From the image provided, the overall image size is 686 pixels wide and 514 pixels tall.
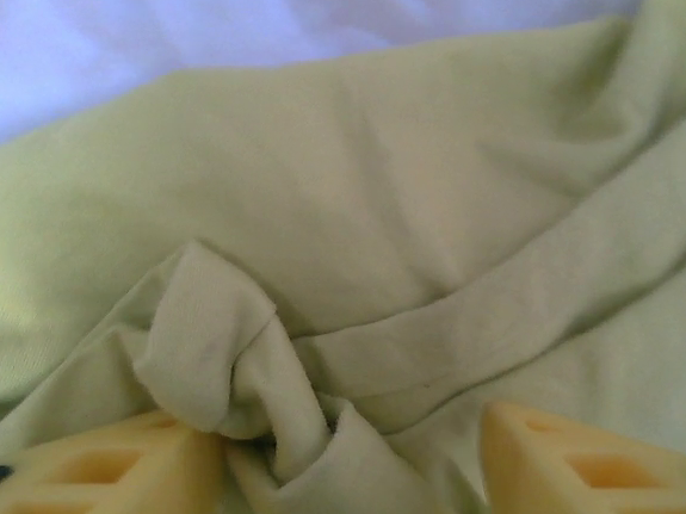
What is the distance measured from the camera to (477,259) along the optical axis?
10.5 centimetres

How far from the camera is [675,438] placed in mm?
113

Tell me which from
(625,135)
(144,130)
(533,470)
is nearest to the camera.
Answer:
(533,470)

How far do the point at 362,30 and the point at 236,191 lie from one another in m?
0.05

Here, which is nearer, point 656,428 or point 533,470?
point 533,470

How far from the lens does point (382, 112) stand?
0.10 meters

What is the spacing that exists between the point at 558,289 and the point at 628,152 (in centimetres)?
5.3

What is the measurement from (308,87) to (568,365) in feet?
0.27

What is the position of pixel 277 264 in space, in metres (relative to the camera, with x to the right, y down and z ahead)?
(-0.013, 0.001, 0.094)

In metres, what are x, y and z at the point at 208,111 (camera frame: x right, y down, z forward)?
(-0.027, -0.029, 0.093)

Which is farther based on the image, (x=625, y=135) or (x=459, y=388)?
(x=625, y=135)

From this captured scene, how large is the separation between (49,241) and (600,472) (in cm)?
10.1

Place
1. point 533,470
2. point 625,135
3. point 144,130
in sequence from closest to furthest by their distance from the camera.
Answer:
point 533,470
point 144,130
point 625,135

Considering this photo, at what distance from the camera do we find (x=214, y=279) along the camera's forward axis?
81 millimetres

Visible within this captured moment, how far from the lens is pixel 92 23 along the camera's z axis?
9.3cm

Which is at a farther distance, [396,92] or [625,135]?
[625,135]

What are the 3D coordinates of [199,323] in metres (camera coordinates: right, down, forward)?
(-0.023, 0.011, 0.076)

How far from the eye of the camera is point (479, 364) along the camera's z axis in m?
0.10

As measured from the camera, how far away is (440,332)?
9.8 cm

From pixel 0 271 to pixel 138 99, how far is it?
0.134 feet

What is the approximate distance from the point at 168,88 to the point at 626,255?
0.11 metres

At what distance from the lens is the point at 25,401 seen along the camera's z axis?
8.0cm

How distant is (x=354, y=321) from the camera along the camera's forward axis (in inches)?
3.85
